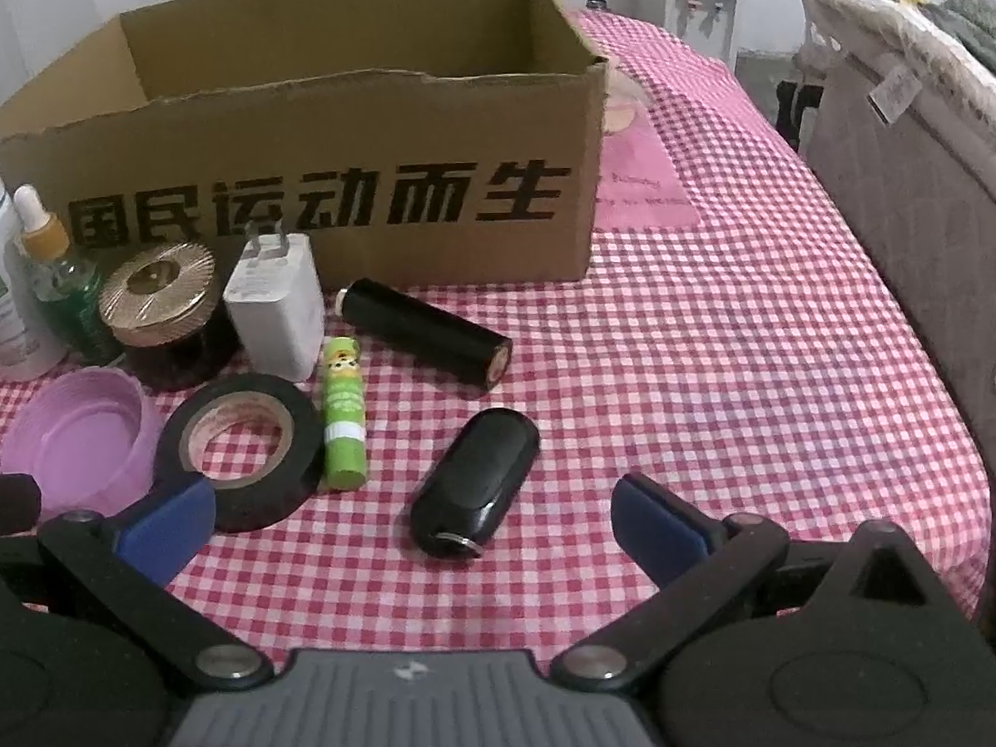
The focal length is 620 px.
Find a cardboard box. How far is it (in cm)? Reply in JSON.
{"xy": [413, 116], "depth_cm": 22.8}
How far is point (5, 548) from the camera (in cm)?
7.4
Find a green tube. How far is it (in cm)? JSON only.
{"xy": [340, 368], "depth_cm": 24.5}
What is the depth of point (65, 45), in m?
1.233
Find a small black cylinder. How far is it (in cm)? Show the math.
Pixel: (446, 341)
Edge pixels: (412, 354), (433, 306)
Apparent span = sqrt((433 - 412)**2 + (354 - 306)**2) = 52 px
Real span ~ 2.1 cm
Distance = focal length * real span / apparent span = 620 * 2.1 / 52 = 25.0 cm
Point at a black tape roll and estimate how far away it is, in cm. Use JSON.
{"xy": [261, 499], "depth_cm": 20.8}
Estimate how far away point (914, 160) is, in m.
0.465
